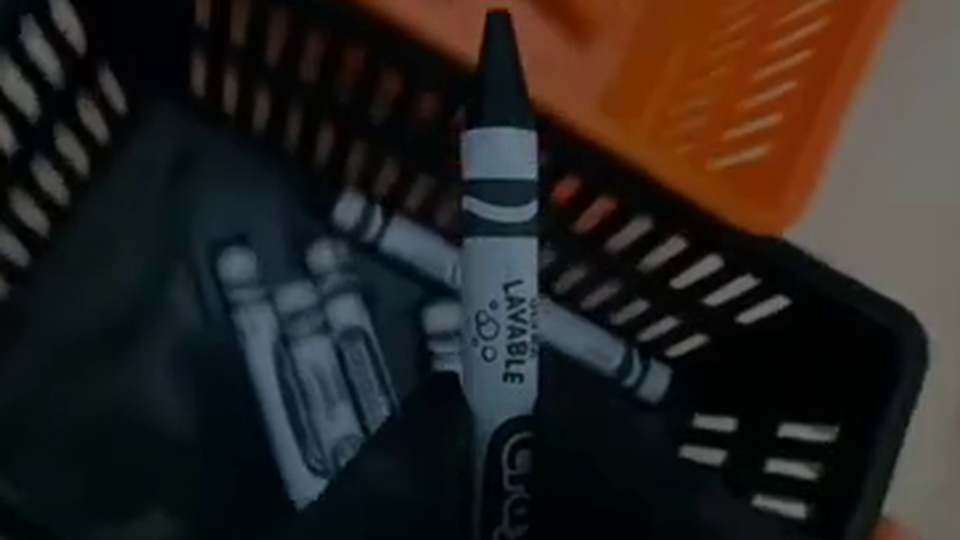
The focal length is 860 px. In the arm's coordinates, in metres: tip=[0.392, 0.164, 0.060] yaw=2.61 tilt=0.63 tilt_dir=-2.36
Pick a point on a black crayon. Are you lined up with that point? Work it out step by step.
Black crayon: at (501, 258)
Going straight down, the gripper lands at: (402, 432)
Error right in the picture ≈ -0.005 m (measured parallel to the ground, though from here the point appears right of the landing spot)
Error up in the picture ≈ 0.014 m
Picture right, in the arm's axes = (cos(yaw), sin(yaw)) = (cos(2.61), sin(2.61)) = (-0.862, 0.507)
Picture up, in the arm's axes = (-sin(yaw), cos(yaw)) = (-0.507, -0.862)
Move = error right × picture right + error up × picture up = -0.005 × (-0.862, 0.507) + 0.014 × (-0.507, -0.862) = (-0.003, -0.015) m
Goal = tip + move = (0.392, 0.164) + (-0.003, -0.015) = (0.389, 0.149) m
Length of the move = √((-0.003)² + (-0.015)²) = 0.015 m
Lined up (within 0.02 m)? 0.015 < 0.02, so yes
